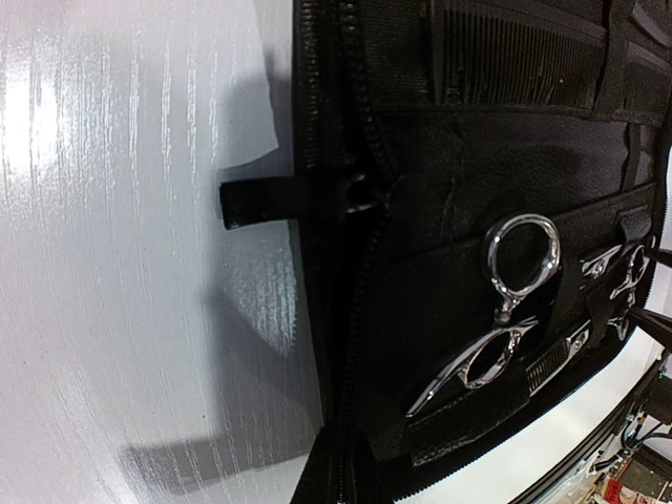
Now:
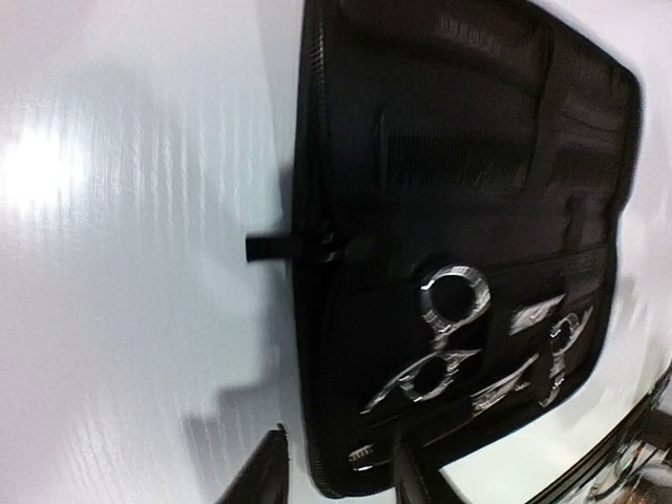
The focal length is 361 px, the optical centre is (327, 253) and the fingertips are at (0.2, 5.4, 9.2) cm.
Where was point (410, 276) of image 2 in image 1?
[468, 231]
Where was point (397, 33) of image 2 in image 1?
out of view
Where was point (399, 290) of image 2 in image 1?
[454, 250]
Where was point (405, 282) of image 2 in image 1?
[462, 240]
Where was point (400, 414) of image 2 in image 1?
[448, 405]
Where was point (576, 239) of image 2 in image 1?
[633, 176]
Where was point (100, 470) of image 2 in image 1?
out of view
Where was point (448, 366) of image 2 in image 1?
[512, 341]
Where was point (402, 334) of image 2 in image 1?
[457, 307]
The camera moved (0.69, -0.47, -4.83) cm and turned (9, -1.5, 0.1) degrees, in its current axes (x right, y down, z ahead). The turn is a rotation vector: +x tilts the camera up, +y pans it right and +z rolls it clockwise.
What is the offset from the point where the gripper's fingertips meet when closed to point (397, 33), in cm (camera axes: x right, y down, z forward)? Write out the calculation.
Match in image 1: out of view, so can't triangulate
Estimated depth ≈ 9.6 cm
Right of the camera ≈ 2.2 cm
Down from the camera ≈ -6.8 cm
Offset = (right, down, depth) − fingertips = (2.2, -6.8, 9.6) − (0.2, 5.4, 9.2) = (2.0, -12.2, 0.4) cm
If I closed now, would that point be between the fingertips? no
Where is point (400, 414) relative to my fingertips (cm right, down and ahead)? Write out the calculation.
Match in image 1: (448, 405)
Lens distortion: noticeable, but triangulation still works here
Without the rotation = (448, 405) rotated by (-9, 1.5, -0.1) degrees = (470, 479)
Shift in x = 470 − 400 = 70 px
Pixels from centre = 470 − 327 = 143 px
Depth = (focal length × move right − pixels from centre × move ahead) ÷ shift = (361 × 0.69 − 143 × (-4.83)) ÷ 70 = (249.09 − (-690.69)) ÷ 70 = 939.78 ÷ 70 = 13.4 cm
Right of the camera ≈ 3.0 cm
Down from the camera ≈ 6.5 cm
Offset = (right, down, depth) − fingertips = (3.0, 6.5, 13.4) − (0.2, 5.4, 9.2) = (2.8, 1.1, 4.2) cm
If I closed now, would that point be between the fingertips? no
